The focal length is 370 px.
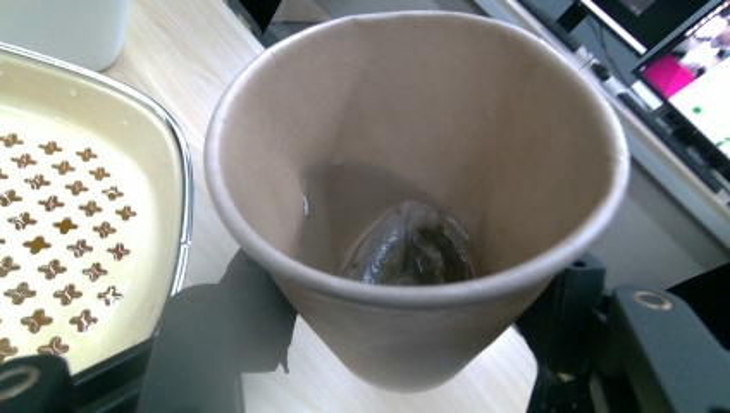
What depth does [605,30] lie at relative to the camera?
1.43 m

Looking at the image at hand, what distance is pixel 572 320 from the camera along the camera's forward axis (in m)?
0.07

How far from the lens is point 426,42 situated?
8.9cm

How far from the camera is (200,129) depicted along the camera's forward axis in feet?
1.12

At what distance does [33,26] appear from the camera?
254 millimetres

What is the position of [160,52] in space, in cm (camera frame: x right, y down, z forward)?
(-20.2, -15.5, 37.0)

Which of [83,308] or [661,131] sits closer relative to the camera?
[83,308]

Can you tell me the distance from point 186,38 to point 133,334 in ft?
1.24

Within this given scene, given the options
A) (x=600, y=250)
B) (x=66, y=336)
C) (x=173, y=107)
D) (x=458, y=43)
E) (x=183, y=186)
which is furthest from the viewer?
(x=600, y=250)

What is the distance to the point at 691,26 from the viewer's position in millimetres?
1256

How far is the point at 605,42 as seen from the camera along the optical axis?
1.44 meters

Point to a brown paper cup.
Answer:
(414, 198)

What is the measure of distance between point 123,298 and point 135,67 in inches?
11.36

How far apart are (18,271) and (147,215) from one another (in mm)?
44

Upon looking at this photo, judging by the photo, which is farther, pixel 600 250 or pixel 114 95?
pixel 600 250

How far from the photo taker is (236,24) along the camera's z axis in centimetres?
46.8

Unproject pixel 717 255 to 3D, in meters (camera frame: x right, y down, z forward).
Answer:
(1.230, 0.167, 1.291)

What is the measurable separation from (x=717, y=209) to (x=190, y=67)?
5.102ft
